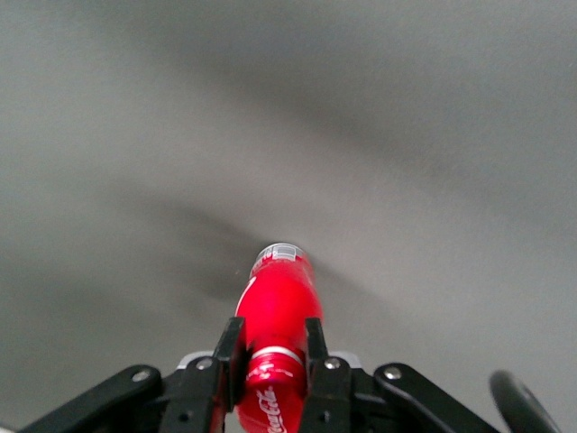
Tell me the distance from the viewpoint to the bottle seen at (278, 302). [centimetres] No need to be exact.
approximately 18 centimetres
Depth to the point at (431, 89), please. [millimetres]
approximately 282 millimetres
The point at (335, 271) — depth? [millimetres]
approximately 302 millimetres
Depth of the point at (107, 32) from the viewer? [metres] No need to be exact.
approximately 0.27 metres
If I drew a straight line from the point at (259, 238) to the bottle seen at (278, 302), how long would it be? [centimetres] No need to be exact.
approximately 12 centimetres
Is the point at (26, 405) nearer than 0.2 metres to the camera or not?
no
